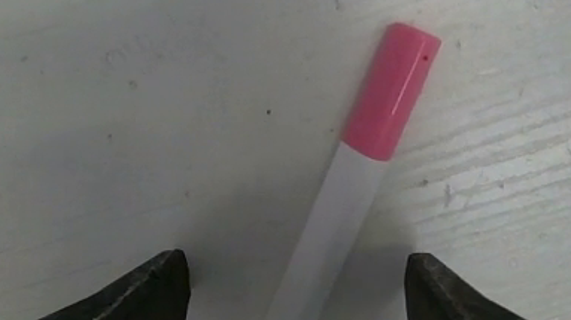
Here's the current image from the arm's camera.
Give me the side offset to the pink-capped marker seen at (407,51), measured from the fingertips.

2.6 cm right.

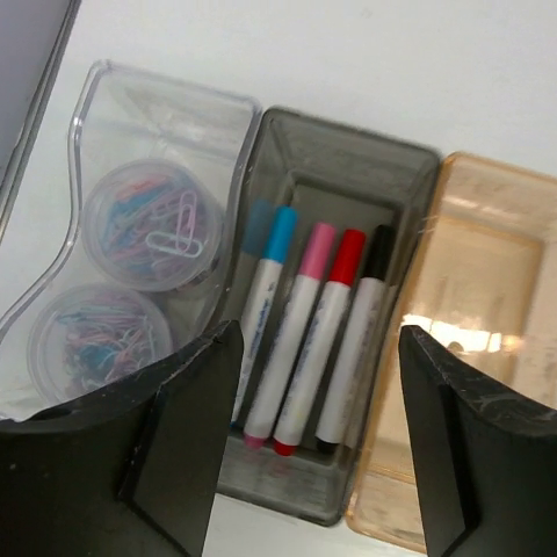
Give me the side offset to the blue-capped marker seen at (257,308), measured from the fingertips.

3.6 cm left.

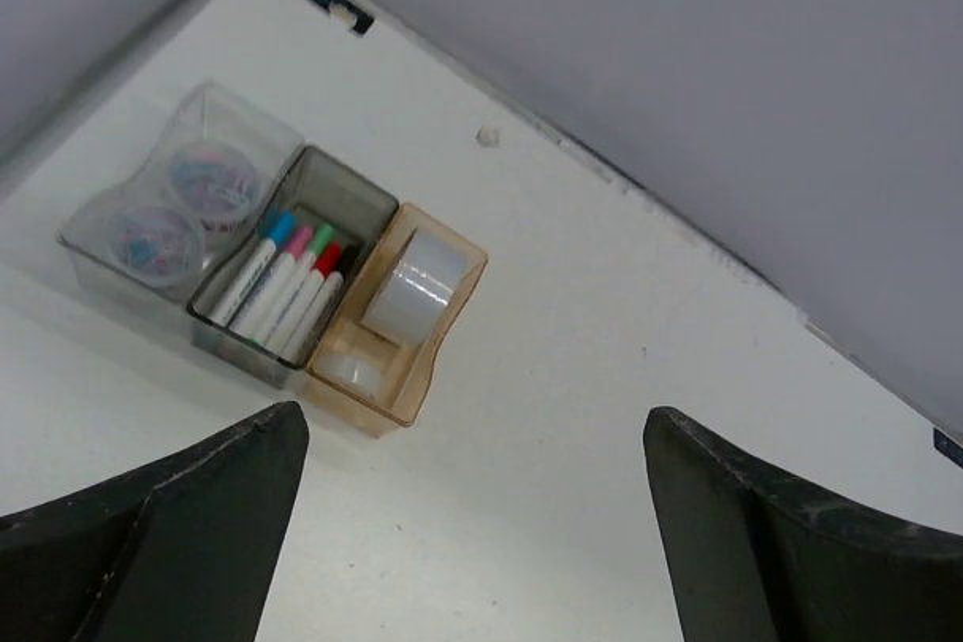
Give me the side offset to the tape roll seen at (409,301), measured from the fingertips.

5.5 cm left.

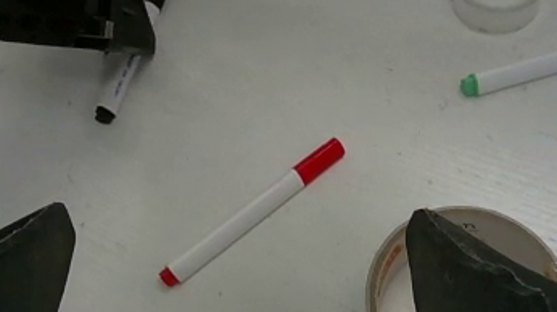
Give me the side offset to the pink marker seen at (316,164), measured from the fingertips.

3.4 cm right.

